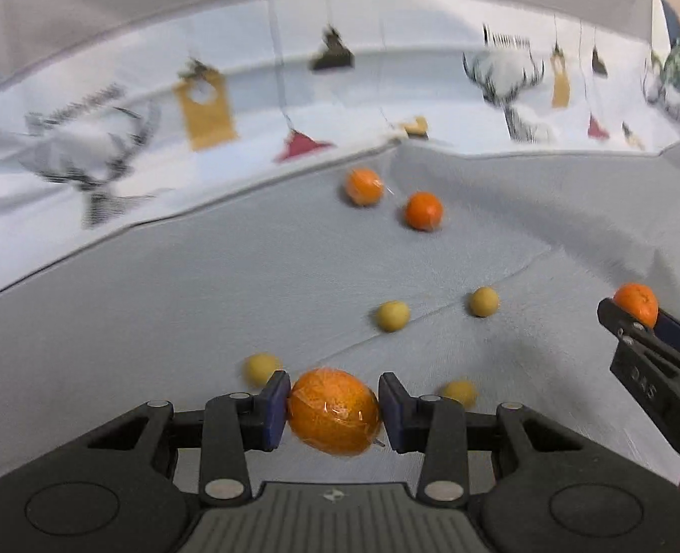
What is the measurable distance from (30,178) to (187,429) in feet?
1.528

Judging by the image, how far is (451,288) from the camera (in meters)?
0.334

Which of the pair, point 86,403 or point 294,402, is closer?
point 294,402

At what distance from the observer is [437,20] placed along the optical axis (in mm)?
417

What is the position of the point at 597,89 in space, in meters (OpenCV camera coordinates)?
(0.545, -0.404, 0.580)

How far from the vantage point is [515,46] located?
0.477 metres

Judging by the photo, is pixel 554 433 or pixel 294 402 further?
pixel 294 402

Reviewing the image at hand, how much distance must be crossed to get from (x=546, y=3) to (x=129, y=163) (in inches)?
28.62

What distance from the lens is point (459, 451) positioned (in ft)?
0.236

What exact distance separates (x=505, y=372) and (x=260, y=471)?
0.207 meters

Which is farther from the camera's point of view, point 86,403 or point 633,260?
point 633,260

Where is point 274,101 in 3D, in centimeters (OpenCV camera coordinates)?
(-8.4, -22.6, 43.9)

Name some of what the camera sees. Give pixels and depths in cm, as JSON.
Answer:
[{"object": "white printed sheet", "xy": [111, 156], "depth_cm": 38.8}, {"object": "grey cloth", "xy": [156, 335], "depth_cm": 28.5}, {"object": "wrapped orange", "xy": [333, 418], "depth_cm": 11.9}]

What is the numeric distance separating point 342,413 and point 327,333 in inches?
7.03

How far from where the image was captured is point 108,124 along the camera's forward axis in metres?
0.361

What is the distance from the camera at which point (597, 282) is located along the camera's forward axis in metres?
0.344

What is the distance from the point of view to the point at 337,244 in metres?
0.357

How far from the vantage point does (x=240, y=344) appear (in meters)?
0.287
